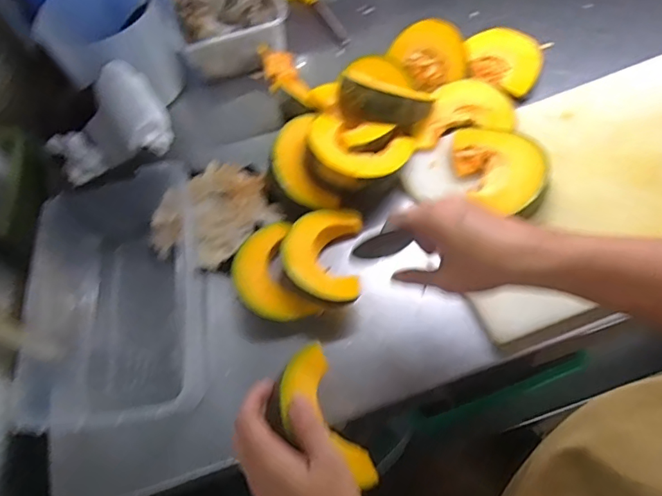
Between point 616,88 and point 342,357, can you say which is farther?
point 616,88

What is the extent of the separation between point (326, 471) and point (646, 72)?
0.586 meters

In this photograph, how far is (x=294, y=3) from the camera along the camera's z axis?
79.6cm

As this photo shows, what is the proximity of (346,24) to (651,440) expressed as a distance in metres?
0.696

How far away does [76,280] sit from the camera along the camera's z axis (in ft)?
1.965

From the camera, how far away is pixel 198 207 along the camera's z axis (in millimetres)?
591

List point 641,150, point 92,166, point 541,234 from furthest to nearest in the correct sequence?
point 92,166 > point 641,150 > point 541,234

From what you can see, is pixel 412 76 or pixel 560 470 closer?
pixel 560 470

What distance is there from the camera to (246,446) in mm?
351

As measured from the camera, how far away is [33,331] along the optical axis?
0.483 meters

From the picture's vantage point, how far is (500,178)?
528 millimetres

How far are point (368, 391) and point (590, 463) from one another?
0.256 m

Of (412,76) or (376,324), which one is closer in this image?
(376,324)

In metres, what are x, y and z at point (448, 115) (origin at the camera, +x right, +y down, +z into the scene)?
(0.140, -0.158, 0.591)

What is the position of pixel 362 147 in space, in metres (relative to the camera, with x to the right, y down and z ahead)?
(0.035, -0.110, 0.544)

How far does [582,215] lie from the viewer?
52.2 centimetres

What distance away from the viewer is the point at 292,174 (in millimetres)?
547

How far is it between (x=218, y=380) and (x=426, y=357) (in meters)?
0.203

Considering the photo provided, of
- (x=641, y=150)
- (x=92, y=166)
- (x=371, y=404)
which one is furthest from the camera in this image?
(x=92, y=166)

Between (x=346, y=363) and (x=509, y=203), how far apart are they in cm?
23.5

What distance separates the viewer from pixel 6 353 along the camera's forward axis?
0.480 meters

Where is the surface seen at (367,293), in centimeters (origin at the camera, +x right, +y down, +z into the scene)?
(3.7, 4.6, 50.7)

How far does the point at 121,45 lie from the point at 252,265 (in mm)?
339
